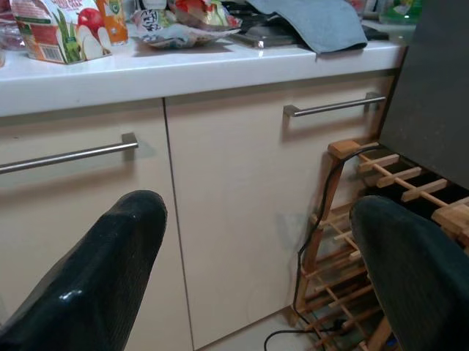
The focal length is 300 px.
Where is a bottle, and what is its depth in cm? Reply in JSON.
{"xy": [114, 32], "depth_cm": 39.4}
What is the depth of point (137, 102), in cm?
36.5
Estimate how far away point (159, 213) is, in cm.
9.5
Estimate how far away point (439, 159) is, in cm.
44.5
